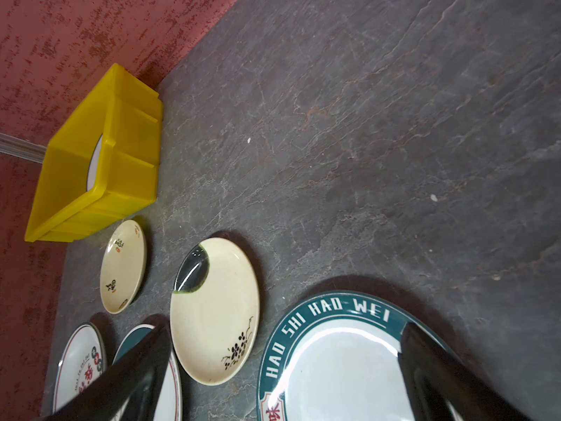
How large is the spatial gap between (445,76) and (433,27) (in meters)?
0.053

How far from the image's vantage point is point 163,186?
0.433 metres

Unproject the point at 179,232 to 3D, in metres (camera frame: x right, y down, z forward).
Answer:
(-0.161, 0.032, 0.377)

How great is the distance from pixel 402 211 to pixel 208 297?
0.247 metres

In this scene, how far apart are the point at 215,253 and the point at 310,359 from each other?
16.3 cm

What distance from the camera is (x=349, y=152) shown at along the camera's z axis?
0.241 meters

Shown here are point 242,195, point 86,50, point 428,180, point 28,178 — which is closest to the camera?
point 428,180

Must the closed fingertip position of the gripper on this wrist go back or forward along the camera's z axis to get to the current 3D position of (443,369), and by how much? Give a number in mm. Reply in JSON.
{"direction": "back", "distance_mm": 26}

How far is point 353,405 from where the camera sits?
0.633 ft

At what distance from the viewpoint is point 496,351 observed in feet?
0.512

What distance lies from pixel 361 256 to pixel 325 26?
0.269 metres

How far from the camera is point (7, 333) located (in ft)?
1.830

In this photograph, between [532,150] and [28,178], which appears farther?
[28,178]

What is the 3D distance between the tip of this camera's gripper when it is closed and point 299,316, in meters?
0.134

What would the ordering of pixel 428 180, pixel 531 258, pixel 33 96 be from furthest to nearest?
pixel 33 96 > pixel 428 180 > pixel 531 258

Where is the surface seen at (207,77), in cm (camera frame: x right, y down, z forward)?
(-13.2, -22.7, 42.5)

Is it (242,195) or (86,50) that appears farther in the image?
(86,50)

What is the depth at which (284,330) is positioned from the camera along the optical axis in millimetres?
226

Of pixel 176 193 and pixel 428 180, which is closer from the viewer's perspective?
pixel 428 180

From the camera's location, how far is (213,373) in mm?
266

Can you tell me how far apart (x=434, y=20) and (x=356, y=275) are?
237 mm

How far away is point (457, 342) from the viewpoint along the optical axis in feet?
0.549

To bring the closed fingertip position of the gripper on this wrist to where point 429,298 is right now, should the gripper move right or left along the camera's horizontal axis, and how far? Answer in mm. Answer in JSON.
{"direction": "right", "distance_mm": 114}

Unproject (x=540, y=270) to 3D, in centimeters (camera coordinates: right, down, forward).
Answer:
(16.7, 3.6, 15.2)

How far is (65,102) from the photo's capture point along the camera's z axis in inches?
22.94

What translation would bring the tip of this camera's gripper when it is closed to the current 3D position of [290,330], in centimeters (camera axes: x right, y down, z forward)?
(1.0, 5.7, 13.0)

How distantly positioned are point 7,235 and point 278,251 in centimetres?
77.3
